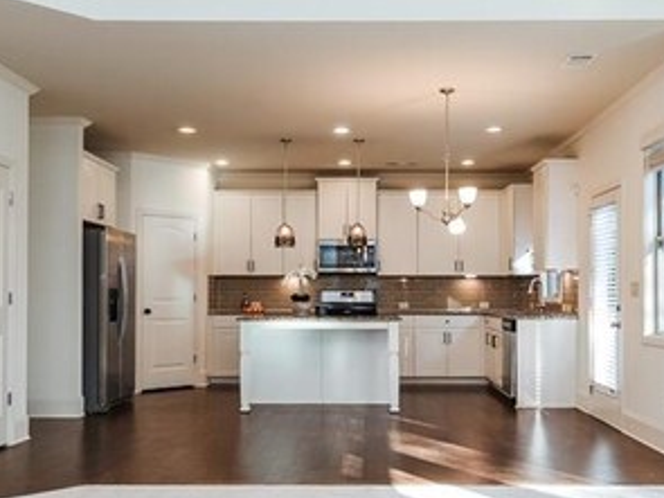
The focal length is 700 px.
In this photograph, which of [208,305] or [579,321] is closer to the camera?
[579,321]

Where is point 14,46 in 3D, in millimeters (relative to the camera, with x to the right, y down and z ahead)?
(-2105, -1333, 4849)

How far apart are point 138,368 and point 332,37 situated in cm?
499

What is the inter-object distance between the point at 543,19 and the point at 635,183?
6.45 feet

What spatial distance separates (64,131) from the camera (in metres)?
6.80

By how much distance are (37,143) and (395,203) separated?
4.45m

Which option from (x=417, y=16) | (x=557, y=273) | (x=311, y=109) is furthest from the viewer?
(x=557, y=273)

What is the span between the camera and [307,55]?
4.93 meters

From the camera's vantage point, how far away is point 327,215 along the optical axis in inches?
362

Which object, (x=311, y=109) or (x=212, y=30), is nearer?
(x=212, y=30)

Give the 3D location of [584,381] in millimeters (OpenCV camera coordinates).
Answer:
(2480, 1313, 6764)

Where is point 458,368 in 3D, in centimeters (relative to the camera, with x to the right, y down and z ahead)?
(161, 153, 881)

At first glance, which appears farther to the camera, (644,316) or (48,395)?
(48,395)

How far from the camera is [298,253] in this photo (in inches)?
366

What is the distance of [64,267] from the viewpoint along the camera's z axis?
262 inches

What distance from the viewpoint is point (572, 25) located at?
14.2 ft

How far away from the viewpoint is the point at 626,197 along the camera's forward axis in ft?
19.0

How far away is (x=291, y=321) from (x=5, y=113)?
9.73 ft

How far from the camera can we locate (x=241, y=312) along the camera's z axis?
30.5ft

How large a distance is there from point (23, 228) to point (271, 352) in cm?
264

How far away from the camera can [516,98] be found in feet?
19.4

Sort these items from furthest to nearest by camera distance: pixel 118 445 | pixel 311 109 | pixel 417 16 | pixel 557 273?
pixel 557 273
pixel 311 109
pixel 118 445
pixel 417 16

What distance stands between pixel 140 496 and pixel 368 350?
3582 mm
